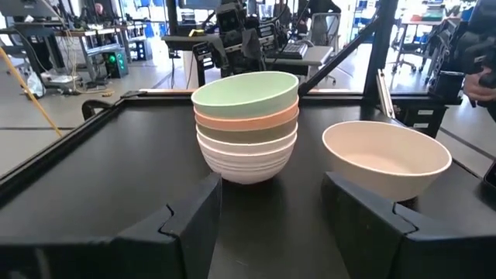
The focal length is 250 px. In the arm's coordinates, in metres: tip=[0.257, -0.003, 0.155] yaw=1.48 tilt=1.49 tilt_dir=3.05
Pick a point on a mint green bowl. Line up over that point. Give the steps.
Mint green bowl: at (240, 96)
Spot straight below the gripper: below the image
Error right in the image ≈ -0.027 m
Error up in the image ≈ 0.328 m
Image right, in the arm's axes = (cos(yaw), sin(yaw)) = (cos(1.48), sin(1.48)) = (0.091, 0.996)
Image up, in the arm's axes = (-sin(yaw), cos(yaw)) = (-0.996, 0.091)
Move = error right × image right + error up × image up = -0.027 × (0.091, 0.996) + 0.328 × (-0.996, 0.091) = (-0.329, 0.003) m
Target = tip + move = (0.257, -0.003) + (-0.329, 0.003) = (-0.072, 0.000) m
Distance to move = √((-0.329)² + 0.003²) = 0.329 m
Already lined up (within 0.02 m)? 0.329 ≥ 0.02, so no
